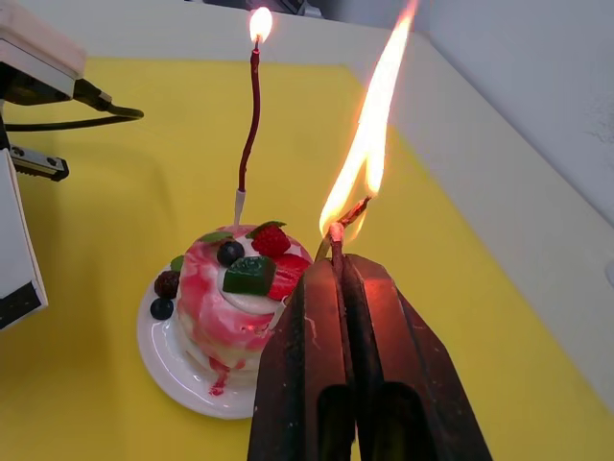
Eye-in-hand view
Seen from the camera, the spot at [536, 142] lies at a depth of 63.4 centimetres.
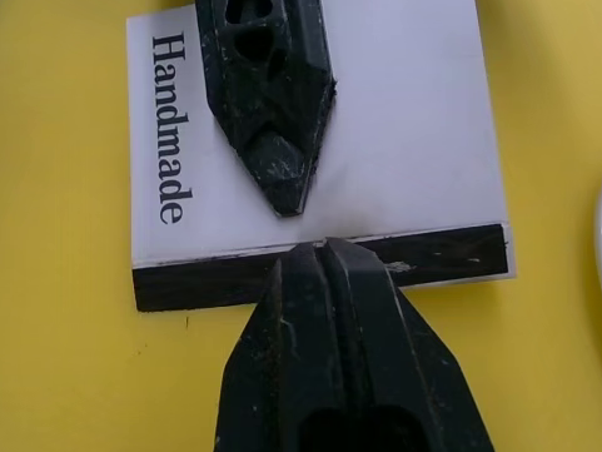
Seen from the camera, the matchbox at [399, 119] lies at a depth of 10.6 centimetres.
